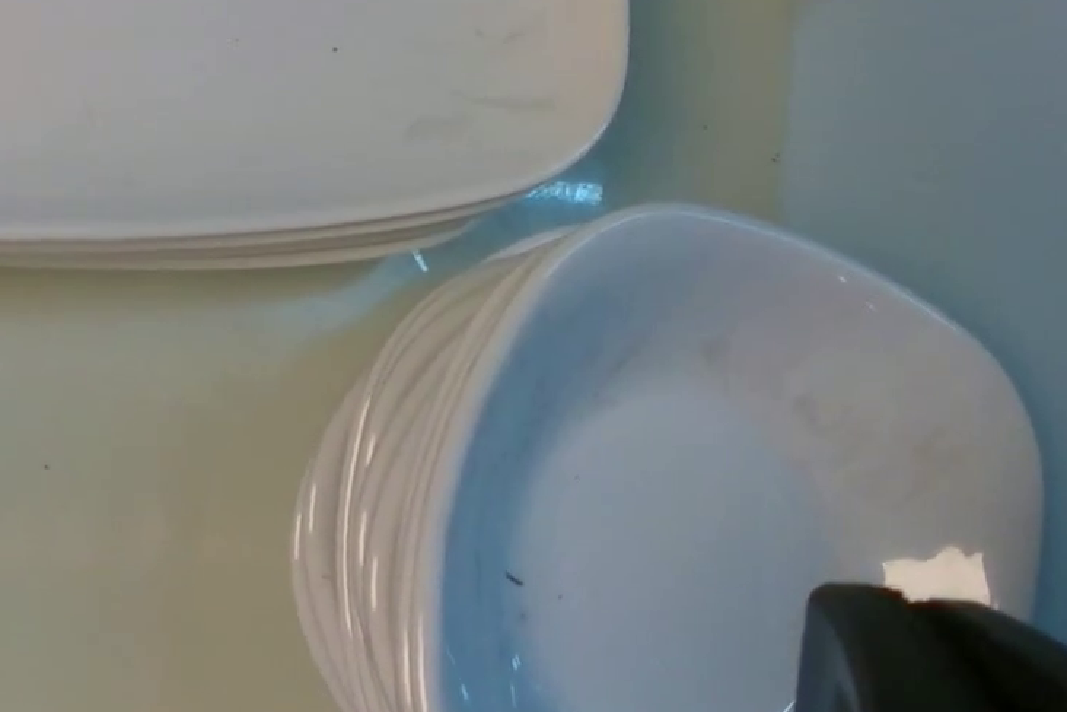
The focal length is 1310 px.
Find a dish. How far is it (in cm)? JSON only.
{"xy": [649, 495], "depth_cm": 25.2}
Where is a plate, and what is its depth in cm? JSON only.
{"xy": [35, 10], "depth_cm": 24.8}
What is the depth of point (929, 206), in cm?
31.1
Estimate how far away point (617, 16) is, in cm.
27.3
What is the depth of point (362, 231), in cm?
25.8
